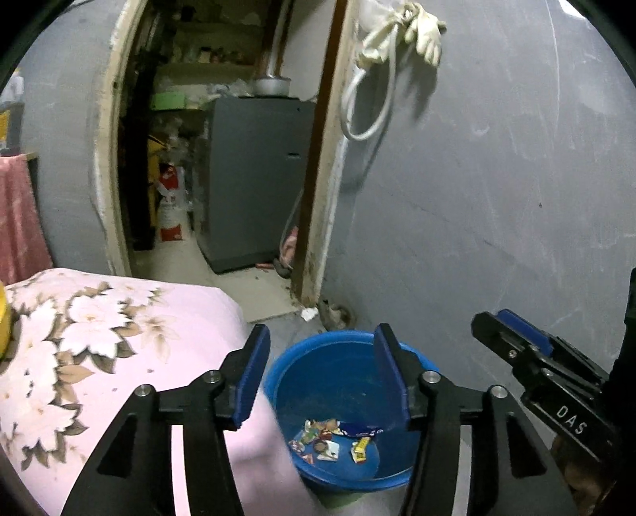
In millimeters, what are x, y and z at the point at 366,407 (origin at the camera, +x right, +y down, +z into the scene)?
(101, 301, 455)

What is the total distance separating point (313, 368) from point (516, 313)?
0.493 m

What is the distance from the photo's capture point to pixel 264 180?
41.06 inches

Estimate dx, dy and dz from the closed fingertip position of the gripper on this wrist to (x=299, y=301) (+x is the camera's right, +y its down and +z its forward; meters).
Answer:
(-0.089, 0.120, 0.961)

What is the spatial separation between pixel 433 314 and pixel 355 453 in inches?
17.87

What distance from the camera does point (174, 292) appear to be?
0.969 ft

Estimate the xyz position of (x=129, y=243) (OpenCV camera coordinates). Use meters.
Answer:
(-0.628, -0.081, 0.627)

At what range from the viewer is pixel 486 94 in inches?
14.95

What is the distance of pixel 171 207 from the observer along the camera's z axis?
1.295 meters

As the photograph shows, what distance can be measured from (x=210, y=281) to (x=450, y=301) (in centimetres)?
104.7

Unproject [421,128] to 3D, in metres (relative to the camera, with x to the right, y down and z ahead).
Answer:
(0.295, -0.403, 0.578)

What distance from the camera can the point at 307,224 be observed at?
0.927 meters

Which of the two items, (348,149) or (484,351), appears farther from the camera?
(348,149)

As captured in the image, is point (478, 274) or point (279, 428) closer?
point (279, 428)

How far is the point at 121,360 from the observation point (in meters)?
0.181

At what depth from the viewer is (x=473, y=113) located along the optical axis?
432 mm

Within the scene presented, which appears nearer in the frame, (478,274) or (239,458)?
(239,458)

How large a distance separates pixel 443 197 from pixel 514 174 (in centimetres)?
21.9

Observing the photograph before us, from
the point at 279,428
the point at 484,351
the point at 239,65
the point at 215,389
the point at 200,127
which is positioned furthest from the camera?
the point at 239,65

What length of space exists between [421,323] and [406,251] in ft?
0.767

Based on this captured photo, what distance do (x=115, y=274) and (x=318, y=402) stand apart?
0.673m

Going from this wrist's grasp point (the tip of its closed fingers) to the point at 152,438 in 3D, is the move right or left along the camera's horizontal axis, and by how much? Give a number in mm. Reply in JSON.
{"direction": "left", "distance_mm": 49}

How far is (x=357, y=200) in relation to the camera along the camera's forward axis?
87.7cm

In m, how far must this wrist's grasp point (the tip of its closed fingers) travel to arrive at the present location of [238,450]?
0.139

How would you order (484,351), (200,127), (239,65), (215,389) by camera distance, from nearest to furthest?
(215,389) → (484,351) → (200,127) → (239,65)

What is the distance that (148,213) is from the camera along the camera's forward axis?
119.6cm

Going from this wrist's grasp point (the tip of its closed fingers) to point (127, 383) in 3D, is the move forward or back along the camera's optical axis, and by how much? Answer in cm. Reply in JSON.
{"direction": "forward", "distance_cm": 3.5}
